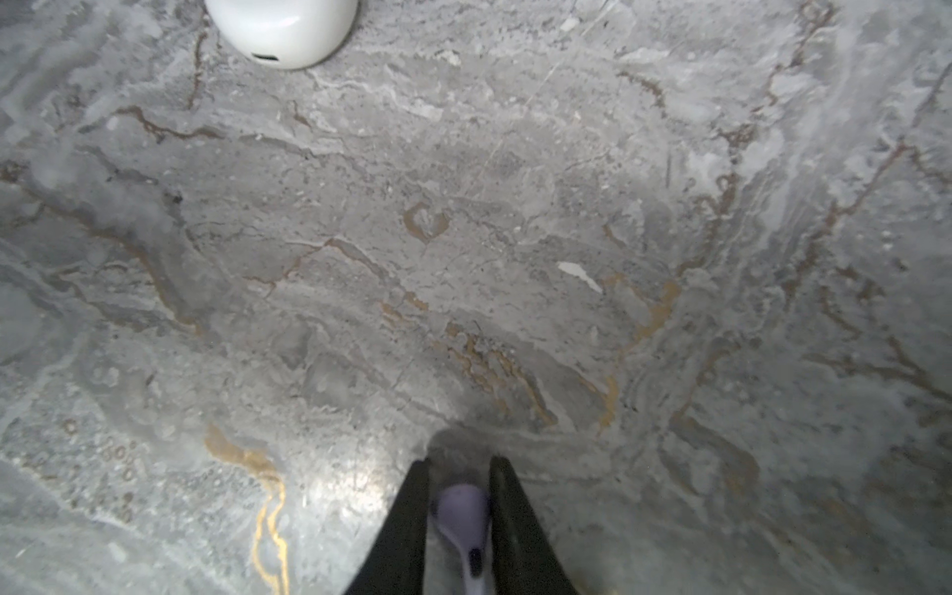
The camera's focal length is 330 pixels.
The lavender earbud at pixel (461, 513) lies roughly 0.9 cm from the fingertips.
